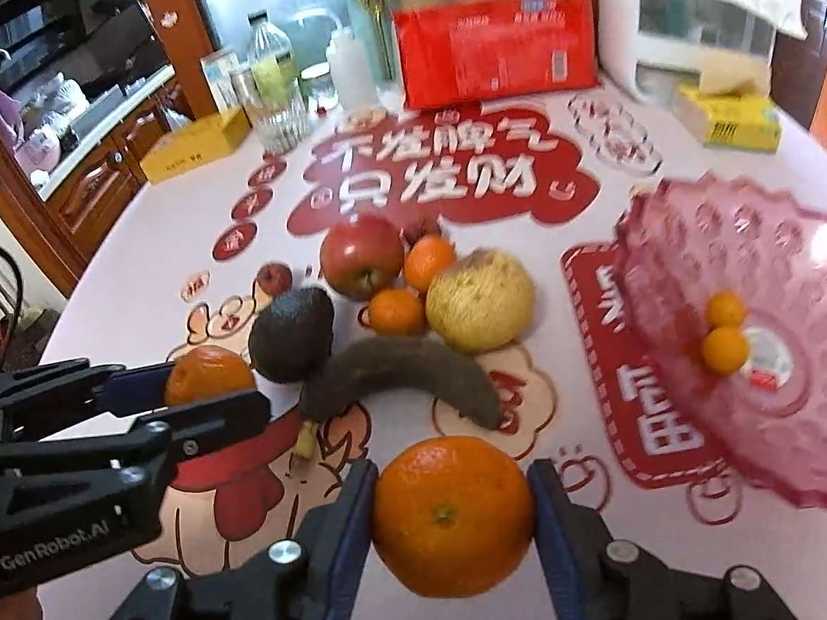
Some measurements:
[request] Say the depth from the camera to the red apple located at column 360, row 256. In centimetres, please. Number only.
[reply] 29.2
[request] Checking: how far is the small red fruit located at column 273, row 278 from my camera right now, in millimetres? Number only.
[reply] 331
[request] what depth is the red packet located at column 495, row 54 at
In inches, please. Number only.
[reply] 18.0
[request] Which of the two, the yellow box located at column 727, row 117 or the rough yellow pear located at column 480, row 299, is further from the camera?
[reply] yellow box
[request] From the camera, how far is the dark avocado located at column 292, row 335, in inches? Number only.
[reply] 10.4
